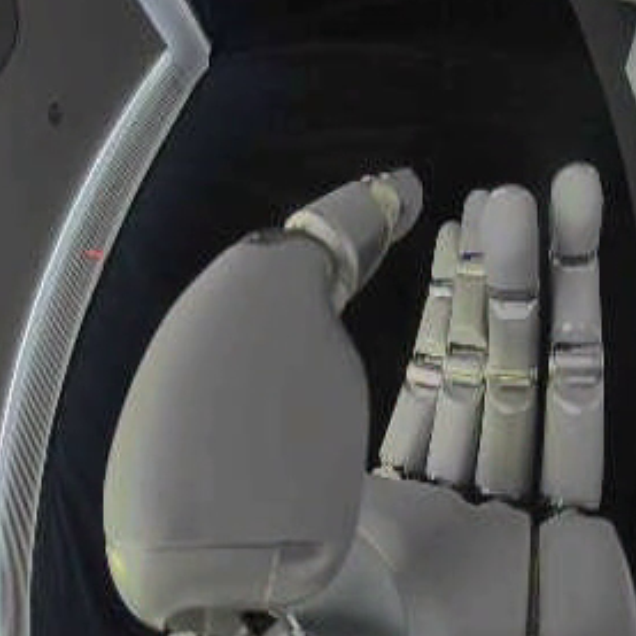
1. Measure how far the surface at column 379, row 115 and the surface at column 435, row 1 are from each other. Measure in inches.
16.0 in
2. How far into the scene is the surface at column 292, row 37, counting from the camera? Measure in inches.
38.9 in
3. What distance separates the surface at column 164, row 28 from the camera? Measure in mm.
1025 mm
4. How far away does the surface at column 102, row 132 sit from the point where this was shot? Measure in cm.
101.0 cm
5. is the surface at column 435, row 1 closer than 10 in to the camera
Nope
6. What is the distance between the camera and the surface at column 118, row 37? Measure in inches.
37.0 in
